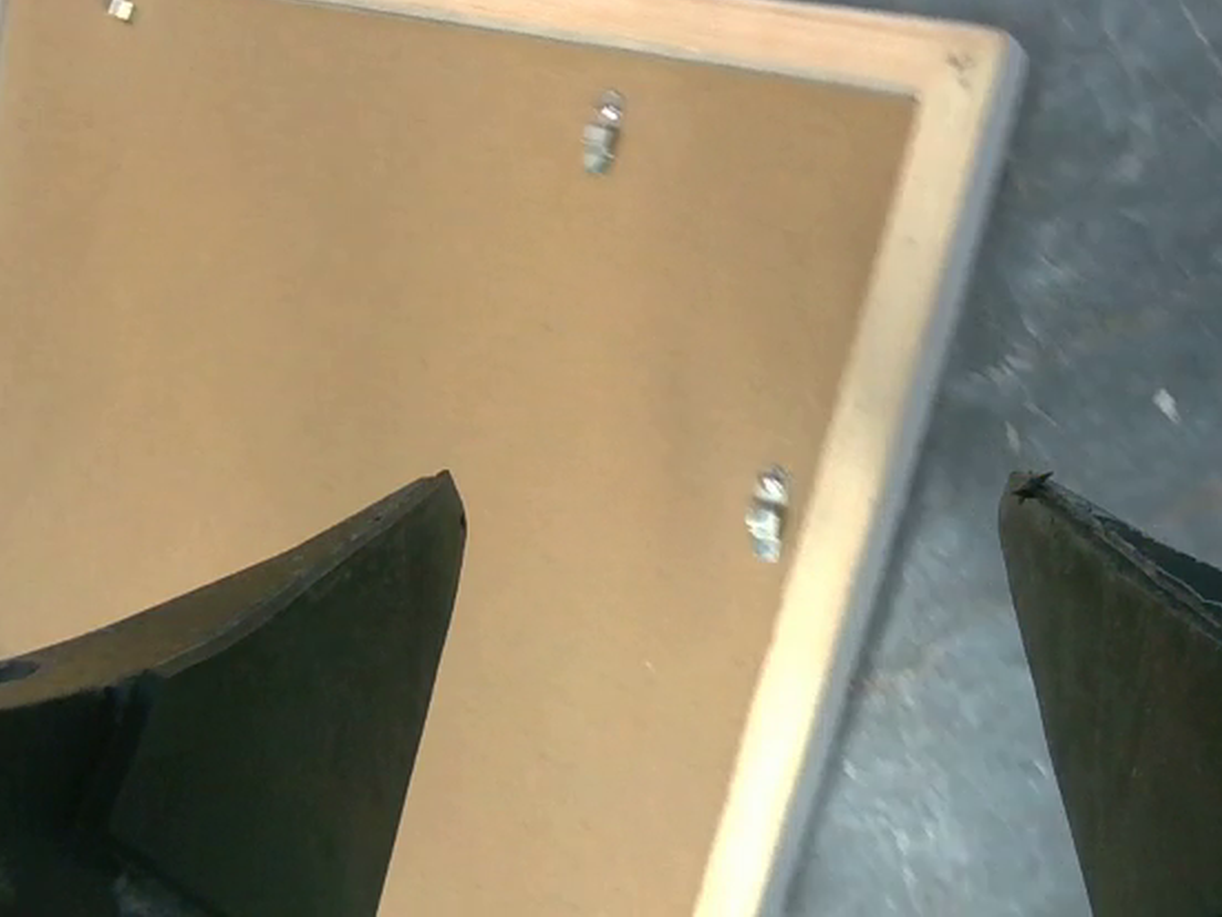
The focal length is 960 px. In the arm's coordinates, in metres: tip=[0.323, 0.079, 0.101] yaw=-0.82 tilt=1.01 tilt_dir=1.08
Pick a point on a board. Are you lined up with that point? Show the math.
Board: at (297, 286)
Where the gripper would land, going straight down: (906, 473)
Offset right in the image ≈ -0.215 m
Offset up in the image ≈ 0.061 m
Image right, in the arm's axes = (cos(yaw), sin(yaw)) = (cos(-0.82), sin(-0.82)) = (0.682, -0.731)
Image up, in the arm's axes = (-sin(yaw), cos(yaw)) = (0.731, 0.682)
Move = offset right * image right + offset up * image up = -0.215 * (0.682, -0.731) + 0.061 * (0.731, 0.682) = (-0.102, 0.199) m
New position = tip + move = (0.323, 0.079) + (-0.102, 0.199) = (0.221, 0.278) m
Length of the move = sqrt((-0.102)^2 + 0.199^2) = 0.224 m
Lined up (within 0.02 m)? 0.224 >= 0.02, so no
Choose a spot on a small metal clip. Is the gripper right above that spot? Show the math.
Small metal clip: at (603, 131)
Where the gripper would land, going straight down: (906, 473)
Offset right in the image ≈ -0.086 m
Offset up in the image ≈ 0.095 m
Image right, in the arm's axes = (cos(yaw), sin(yaw)) = (cos(-0.82), sin(-0.82)) = (0.682, -0.731)
Image up, in the arm's axes = (-sin(yaw), cos(yaw)) = (0.731, 0.682)
Move = offset right * image right + offset up * image up = -0.086 * (0.682, -0.731) + 0.095 * (0.731, 0.682) = (0.011, 0.128) m
New position = tip + move = (0.323, 0.079) + (0.011, 0.128) = (0.334, 0.207) m
Length of the move = sqrt(0.011^2 + 0.128^2) = 0.128 m
Lined up (within 0.02 m)? 0.128 >= 0.02, so no
